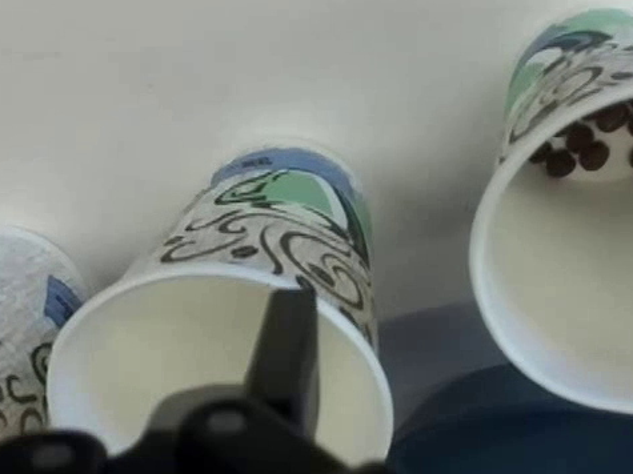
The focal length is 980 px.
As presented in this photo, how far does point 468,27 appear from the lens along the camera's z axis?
31.2 centimetres

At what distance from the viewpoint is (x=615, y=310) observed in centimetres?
27.1

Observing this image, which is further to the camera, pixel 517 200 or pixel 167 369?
pixel 517 200

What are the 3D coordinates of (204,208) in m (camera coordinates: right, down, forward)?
(-0.033, -0.009, 0.293)

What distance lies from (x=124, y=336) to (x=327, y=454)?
162 mm

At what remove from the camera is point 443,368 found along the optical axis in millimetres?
383

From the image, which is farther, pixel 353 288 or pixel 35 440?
pixel 353 288

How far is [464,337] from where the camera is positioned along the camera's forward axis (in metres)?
0.375

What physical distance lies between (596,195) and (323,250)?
0.330 feet

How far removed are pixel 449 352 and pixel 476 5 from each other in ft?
0.455

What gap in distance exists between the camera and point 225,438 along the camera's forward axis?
0.114 metres

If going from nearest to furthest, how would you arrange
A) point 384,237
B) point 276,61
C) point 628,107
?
point 628,107
point 276,61
point 384,237

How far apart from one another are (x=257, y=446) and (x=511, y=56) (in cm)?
23.0

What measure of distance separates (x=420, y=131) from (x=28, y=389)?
15.2 cm

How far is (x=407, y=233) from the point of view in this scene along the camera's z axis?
1.162ft

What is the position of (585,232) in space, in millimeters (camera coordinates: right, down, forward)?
(85, -1, 304)

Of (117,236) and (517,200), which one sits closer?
(517,200)

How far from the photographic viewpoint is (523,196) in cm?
31.1

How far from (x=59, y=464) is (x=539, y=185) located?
237mm

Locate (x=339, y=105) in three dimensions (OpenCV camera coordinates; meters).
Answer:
(0.008, -0.045, 0.332)

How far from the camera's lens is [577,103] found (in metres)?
0.210

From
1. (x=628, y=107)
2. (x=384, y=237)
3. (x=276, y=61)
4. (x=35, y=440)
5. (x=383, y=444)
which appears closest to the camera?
(x=35, y=440)

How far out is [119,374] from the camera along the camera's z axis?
27.2cm
